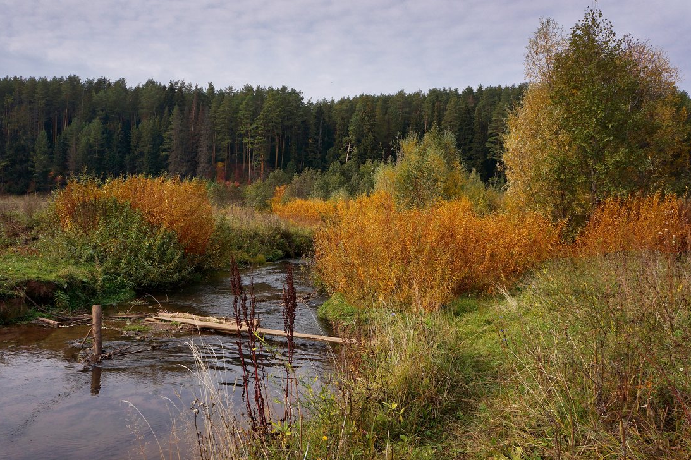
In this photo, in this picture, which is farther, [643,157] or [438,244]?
[643,157]

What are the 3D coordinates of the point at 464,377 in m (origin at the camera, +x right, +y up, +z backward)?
(1.29, -1.60, -4.96)

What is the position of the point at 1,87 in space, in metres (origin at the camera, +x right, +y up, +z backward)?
(-52.66, 21.82, -67.75)

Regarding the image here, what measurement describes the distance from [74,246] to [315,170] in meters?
40.7

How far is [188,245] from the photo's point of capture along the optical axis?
48.9ft

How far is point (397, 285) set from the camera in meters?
8.41

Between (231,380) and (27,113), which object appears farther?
(27,113)

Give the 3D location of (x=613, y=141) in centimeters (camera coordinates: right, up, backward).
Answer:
(762, 251, -1298)

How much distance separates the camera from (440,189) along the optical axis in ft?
68.8

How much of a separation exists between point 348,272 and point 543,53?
12.3 m

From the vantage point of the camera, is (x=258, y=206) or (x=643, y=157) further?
(x=258, y=206)

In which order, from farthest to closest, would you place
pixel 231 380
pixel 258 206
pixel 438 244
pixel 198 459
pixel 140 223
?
pixel 258 206 > pixel 140 223 > pixel 438 244 > pixel 231 380 > pixel 198 459

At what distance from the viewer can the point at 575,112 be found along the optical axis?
13.1m

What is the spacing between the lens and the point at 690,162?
1199 inches

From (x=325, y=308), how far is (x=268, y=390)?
5.02 meters

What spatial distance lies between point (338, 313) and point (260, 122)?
5411 cm

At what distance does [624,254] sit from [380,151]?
54929mm

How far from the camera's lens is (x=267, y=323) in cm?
996

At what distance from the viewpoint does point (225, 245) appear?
680 inches

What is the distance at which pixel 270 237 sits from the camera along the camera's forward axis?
21.3 m

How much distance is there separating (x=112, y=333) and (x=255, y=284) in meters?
5.76

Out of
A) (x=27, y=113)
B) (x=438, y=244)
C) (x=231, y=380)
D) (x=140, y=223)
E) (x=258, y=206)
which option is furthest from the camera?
(x=27, y=113)

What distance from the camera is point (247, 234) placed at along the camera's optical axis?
2001cm
